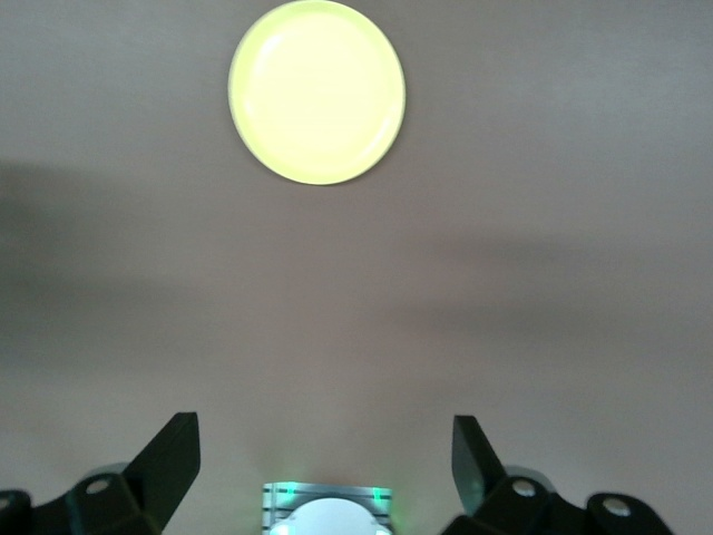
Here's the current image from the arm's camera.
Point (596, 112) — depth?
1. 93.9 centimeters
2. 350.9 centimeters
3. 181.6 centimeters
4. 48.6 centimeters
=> 4
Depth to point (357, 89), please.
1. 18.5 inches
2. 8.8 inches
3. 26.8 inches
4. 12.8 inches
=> 1
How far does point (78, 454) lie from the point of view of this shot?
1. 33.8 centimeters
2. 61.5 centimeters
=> 2
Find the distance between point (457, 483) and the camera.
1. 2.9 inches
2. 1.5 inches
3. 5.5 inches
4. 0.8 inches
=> 3
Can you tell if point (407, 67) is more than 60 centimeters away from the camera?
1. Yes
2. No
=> 2
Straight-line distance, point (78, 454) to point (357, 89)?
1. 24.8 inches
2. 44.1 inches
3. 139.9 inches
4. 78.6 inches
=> 1
